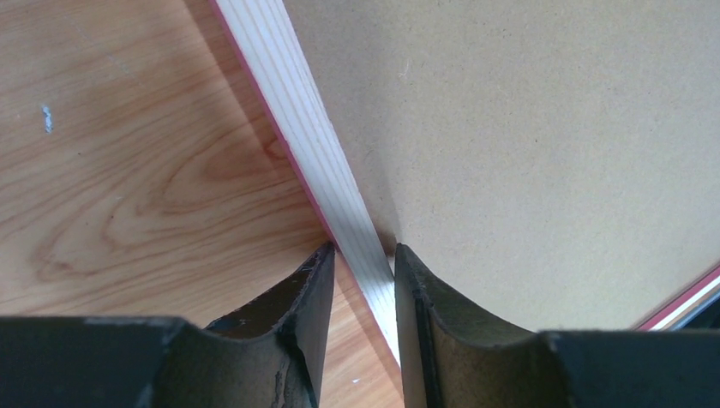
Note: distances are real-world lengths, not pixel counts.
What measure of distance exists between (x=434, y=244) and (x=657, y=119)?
5.57 inches

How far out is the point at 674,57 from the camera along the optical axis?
17.6cm

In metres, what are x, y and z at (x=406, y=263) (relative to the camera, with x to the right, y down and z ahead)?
(0.015, 0.019, 0.118)

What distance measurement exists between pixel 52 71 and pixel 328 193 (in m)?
0.079

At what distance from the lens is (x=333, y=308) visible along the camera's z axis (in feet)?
0.547

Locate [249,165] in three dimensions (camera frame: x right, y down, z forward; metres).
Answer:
(-0.036, -0.013, 0.123)

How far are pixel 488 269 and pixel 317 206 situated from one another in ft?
0.345

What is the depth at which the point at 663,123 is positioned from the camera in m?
0.195

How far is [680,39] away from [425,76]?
0.142 metres

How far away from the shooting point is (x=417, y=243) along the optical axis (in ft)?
0.529

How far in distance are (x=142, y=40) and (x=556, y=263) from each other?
0.720 ft

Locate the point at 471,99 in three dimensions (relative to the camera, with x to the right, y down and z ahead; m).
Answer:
(0.042, -0.040, 0.139)

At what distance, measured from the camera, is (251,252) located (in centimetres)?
13.8

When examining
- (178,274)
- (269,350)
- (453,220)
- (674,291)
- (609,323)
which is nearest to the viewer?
(269,350)

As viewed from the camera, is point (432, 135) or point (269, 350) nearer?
point (269, 350)

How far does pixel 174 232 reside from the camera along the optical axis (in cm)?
12.2

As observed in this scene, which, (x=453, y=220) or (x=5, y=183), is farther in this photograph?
(x=453, y=220)

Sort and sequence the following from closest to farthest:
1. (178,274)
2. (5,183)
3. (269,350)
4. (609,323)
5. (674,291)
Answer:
1. (269,350)
2. (5,183)
3. (178,274)
4. (609,323)
5. (674,291)

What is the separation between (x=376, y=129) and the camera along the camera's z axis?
0.129m

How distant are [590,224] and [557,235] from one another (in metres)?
0.026

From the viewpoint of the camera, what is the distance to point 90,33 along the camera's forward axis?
0.092 metres

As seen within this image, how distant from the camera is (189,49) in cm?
10.2

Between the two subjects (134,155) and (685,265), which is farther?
(685,265)
